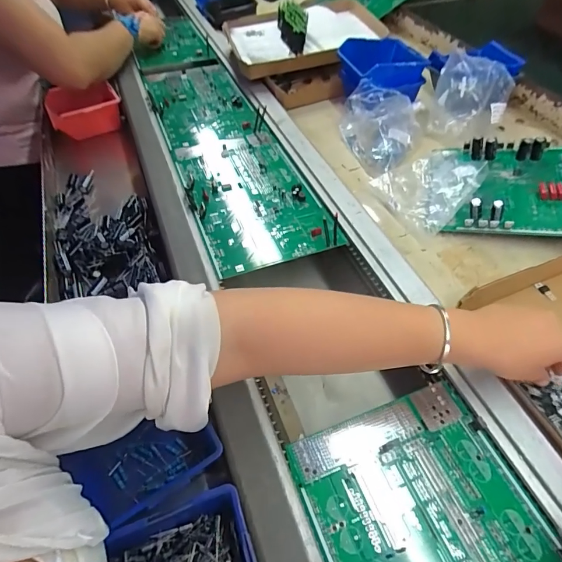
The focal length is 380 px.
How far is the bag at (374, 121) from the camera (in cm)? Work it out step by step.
Endpoints: (401, 92), (368, 174)
Real span ≈ 14.8 cm
Span in the image = √((401 - 368)² + (174 - 92)²) = 88 px
Depth = focal length × real span / span in the image = 380 × 14.8 / 88 = 63.9 cm
